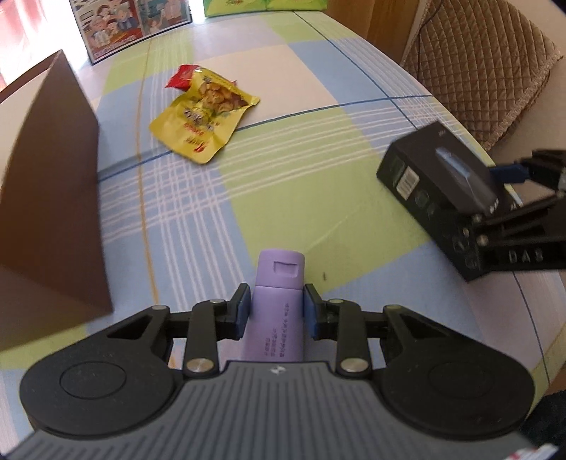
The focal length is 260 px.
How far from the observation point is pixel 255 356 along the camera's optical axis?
0.389 feet

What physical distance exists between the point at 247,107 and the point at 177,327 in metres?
0.23

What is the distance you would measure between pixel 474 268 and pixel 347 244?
0.340 feet

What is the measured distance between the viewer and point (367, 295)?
17.4cm

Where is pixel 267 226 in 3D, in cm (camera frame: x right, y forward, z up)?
(-0.9, 19.9, -0.1)

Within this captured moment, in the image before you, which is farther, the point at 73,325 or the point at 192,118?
the point at 192,118

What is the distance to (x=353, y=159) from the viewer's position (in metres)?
0.23

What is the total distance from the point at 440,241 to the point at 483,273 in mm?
46

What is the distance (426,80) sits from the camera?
664 millimetres

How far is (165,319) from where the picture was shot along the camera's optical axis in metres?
0.09

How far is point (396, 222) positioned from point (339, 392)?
0.18m

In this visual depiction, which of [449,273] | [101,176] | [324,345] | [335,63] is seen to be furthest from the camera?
[335,63]

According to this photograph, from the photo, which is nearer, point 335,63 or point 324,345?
point 324,345

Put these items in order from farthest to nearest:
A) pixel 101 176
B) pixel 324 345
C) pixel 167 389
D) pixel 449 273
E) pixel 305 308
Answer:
pixel 101 176
pixel 449 273
pixel 324 345
pixel 305 308
pixel 167 389

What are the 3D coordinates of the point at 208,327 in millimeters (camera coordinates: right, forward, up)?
(-23, 80, -34)

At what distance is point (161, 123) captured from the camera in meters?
0.23

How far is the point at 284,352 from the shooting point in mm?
119

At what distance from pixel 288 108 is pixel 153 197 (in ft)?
0.54

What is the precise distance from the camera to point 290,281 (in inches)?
5.40

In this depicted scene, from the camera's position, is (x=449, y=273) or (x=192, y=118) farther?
(x=192, y=118)

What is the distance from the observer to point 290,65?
308 millimetres

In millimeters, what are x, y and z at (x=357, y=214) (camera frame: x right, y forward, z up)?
(62, 206, 8)

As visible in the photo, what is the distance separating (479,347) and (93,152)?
1.061 ft
